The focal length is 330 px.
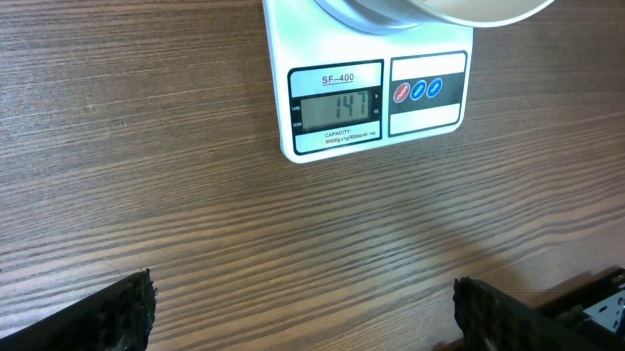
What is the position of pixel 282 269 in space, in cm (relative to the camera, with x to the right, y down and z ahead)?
(-2.3, 7.2, 24.9)

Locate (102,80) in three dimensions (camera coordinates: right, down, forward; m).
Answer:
(-0.116, -0.052, 0.178)

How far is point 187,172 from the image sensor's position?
0.21 m

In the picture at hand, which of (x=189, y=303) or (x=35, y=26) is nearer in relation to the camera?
(x=35, y=26)

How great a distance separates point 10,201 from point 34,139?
1.46 inches

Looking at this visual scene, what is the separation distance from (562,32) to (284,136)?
286 mm

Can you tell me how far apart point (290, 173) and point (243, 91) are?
0.211 ft

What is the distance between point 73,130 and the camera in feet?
0.58

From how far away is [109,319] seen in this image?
7.5 cm

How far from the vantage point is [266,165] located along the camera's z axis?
0.22m

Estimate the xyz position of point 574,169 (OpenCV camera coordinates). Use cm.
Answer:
(29.0, -0.7, 35.4)

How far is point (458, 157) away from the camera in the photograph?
0.942ft

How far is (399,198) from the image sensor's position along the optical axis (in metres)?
0.27

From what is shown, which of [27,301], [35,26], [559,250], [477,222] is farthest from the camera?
[559,250]

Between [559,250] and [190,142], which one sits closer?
[190,142]

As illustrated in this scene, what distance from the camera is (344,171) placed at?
24.8 cm

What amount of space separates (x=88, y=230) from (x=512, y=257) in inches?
15.42

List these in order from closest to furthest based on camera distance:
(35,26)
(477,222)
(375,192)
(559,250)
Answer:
(35,26), (375,192), (477,222), (559,250)

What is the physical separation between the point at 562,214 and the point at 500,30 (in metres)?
0.23

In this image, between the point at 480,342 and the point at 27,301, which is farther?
the point at 27,301

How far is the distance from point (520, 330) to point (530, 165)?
0.31 meters

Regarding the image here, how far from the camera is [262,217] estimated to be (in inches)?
9.16

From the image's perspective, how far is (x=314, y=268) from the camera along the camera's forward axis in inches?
10.24
